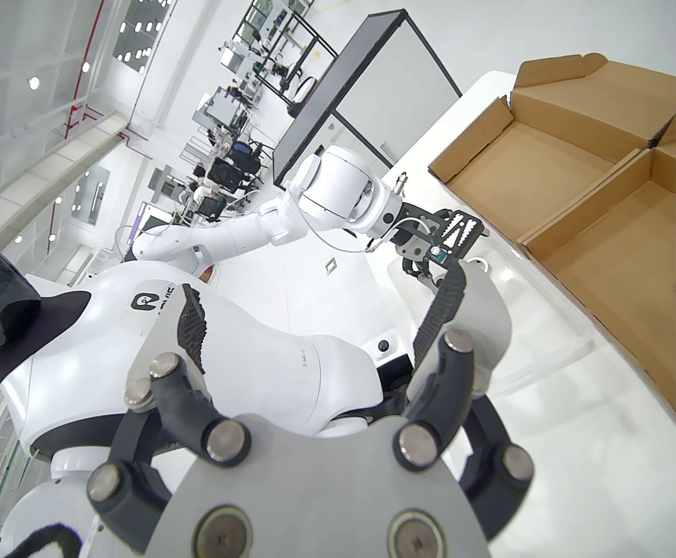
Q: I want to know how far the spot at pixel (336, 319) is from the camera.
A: 1.89 m
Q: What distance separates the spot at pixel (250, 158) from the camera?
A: 2.91 m
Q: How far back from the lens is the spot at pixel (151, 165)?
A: 5.09 m
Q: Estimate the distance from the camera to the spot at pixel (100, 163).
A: 4.83 m
